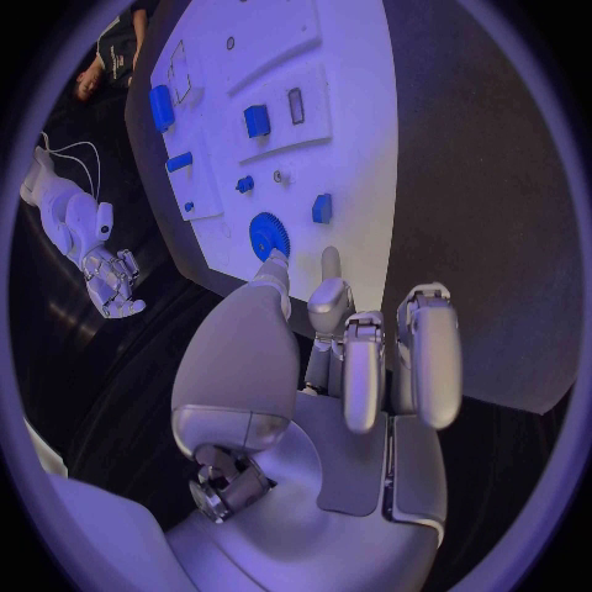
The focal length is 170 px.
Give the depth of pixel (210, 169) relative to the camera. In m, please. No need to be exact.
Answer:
approximately 0.19 m
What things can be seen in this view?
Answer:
Robot hands, blue parts, a white board, a table and a person
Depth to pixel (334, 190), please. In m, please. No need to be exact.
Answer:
approximately 0.14 m
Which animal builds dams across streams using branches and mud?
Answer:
A beaver
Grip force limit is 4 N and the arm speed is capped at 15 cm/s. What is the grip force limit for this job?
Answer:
The grip force limit is 4 N.
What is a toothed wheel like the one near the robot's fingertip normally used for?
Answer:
Passing turning motion between machine parts
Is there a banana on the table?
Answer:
No, there is no banana on the table.
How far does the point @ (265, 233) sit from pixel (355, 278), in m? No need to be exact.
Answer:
approximately 0.11 m
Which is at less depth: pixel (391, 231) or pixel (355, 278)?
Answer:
pixel (391, 231)
